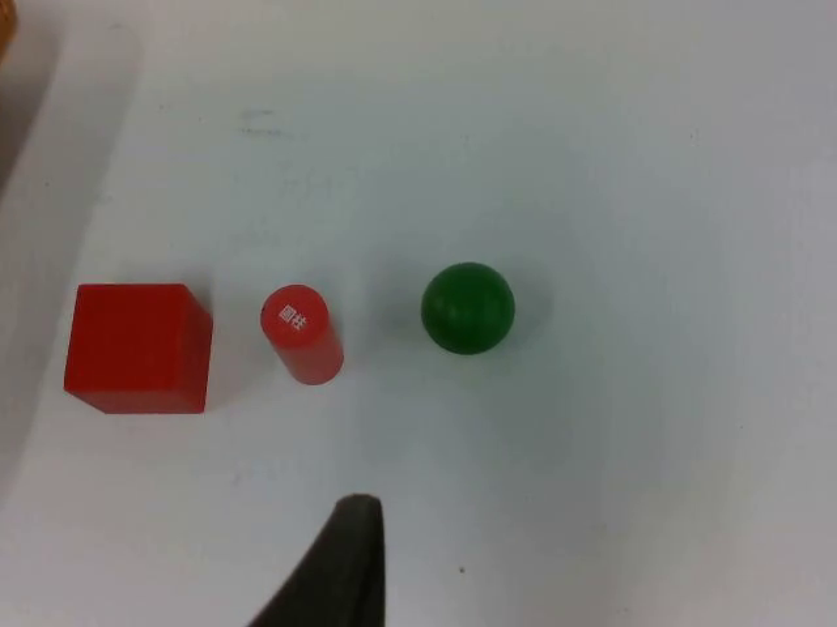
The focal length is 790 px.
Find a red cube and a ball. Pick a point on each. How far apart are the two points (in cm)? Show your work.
Red cube: at (139, 348), depth ≈ 35.0 cm
Ball: at (467, 307), depth ≈ 36.4 cm
Difference in the image plane ≈ 14.5 cm
Depth difference = 36.4 - 35.0 = 1.4 cm
Total distance = √(difference in the image plane² + depth difference²) = √(14.5² + 1.4²) = 14.6 cm
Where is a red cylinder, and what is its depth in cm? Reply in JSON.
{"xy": [302, 335], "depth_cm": 33.7}
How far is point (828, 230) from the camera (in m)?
0.412
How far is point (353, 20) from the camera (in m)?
0.463
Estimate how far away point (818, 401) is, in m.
0.384
